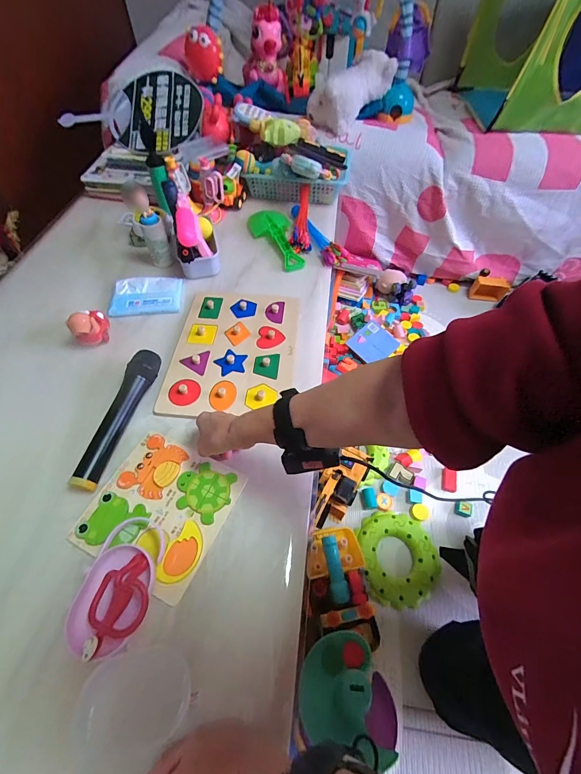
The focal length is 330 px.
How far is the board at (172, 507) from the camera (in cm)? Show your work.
Opposite edges: (235, 472), (155, 597)
Physical size ~ 20.5 cm
Apparent size = sqrt((235 - 155)**2 + (597 - 472)**2) = 148 px
Depth = focal length * physical size / apparent size = 330 * 20.5 / 148 = 45.7 cm
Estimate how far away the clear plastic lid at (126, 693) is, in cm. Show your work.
Opposite edges: (79, 699), (190, 699)
Physical size ~ 11.5 cm
Apparent size = 190 - 79 = 111 px
Depth = focal length * physical size / apparent size = 330 * 11.5 / 111 = 34.2 cm
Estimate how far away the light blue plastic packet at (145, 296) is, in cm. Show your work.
Opposite edges: (110, 299), (183, 294)
Physical size ~ 15.2 cm
Apparent size = sqrt((183 - 110)**2 + (299 - 294)**2) = 73 px
Depth = focal length * physical size / apparent size = 330 * 15.2 / 73 = 68.7 cm
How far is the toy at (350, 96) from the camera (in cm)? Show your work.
Opposite edges: (384, 52), (313, 125)
Physical size ~ 29.4 cm
Apparent size = sqrt((384 - 313)**2 + (125 - 52)**2) = 102 px
Depth = focal length * physical size / apparent size = 330 * 29.4 / 102 = 95.1 cm
